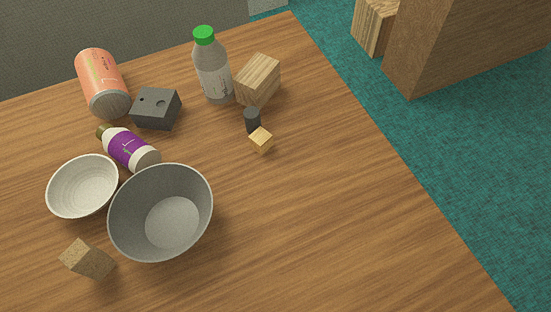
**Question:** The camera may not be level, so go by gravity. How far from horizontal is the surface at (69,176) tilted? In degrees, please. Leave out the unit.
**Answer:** 54

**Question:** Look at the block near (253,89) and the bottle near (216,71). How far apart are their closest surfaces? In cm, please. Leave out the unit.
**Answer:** 1.2

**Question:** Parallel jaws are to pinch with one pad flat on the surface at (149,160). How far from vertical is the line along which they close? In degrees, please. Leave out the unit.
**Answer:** 90

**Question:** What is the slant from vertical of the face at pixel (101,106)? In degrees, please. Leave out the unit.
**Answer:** 0

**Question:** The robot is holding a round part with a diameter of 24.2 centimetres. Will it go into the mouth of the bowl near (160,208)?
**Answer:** no

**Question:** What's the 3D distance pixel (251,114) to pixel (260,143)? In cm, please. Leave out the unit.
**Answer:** 4.8

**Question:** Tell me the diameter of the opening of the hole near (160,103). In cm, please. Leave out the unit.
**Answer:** 1.5

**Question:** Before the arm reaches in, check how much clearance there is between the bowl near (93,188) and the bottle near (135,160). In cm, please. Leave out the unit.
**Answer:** 0.5

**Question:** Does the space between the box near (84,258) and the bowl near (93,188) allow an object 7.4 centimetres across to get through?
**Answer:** no

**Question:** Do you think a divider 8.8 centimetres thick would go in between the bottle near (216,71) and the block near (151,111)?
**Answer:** no

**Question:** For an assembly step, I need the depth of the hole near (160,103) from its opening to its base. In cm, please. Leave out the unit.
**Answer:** 0.4

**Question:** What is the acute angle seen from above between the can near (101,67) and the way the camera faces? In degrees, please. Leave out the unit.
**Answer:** 25

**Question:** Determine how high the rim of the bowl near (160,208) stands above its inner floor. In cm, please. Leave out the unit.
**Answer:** 4.8

